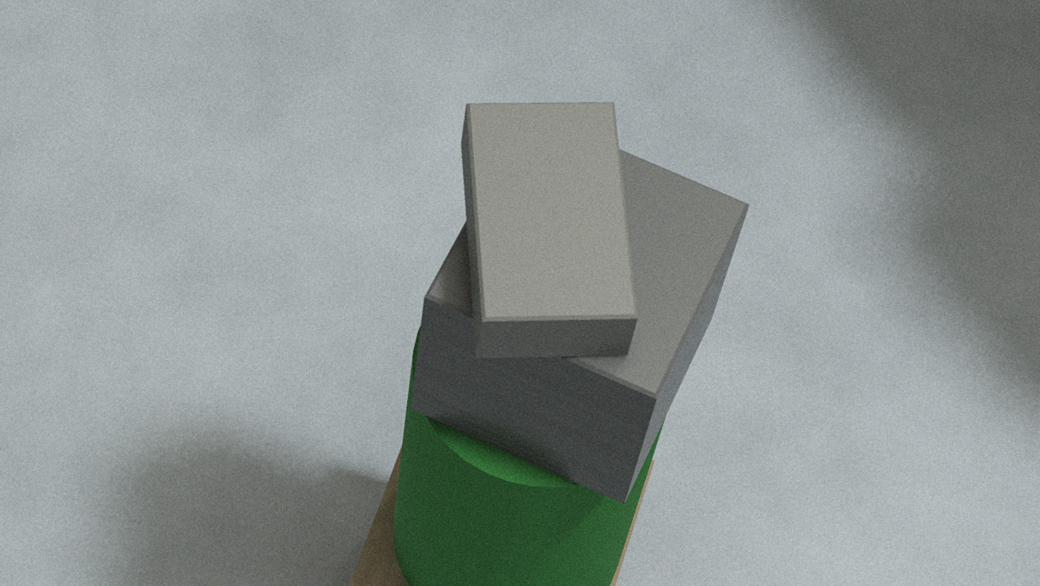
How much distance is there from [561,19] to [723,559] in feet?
0.497

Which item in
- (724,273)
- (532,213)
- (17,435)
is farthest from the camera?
(17,435)

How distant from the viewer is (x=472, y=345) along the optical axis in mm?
396

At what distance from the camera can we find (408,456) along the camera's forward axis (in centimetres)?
44.8

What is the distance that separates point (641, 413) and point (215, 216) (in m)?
0.216

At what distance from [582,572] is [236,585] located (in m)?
0.106

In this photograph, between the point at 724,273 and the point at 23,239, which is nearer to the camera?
the point at 724,273

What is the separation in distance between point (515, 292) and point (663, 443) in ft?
0.634

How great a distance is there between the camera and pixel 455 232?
23.06 inches

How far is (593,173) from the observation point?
38.8 centimetres

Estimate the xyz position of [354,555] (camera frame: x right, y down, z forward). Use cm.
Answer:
(-3.7, 5.8, 54.2)

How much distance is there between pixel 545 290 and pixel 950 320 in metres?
0.232

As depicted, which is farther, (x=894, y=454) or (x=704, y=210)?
(x=894, y=454)

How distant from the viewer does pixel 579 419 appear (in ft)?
1.315

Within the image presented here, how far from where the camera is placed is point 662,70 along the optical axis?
61.5 cm

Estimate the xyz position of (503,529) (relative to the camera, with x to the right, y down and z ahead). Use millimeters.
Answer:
(-3, 42, 437)

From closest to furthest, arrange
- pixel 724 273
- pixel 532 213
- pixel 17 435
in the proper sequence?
1. pixel 532 213
2. pixel 724 273
3. pixel 17 435

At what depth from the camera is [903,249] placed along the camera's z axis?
0.595 metres

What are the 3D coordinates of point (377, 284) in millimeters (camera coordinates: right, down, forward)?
(-34, -2, 577)

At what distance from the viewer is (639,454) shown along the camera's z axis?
40.2 cm

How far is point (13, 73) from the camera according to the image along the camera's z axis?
59.6cm

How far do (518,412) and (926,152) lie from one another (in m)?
0.233
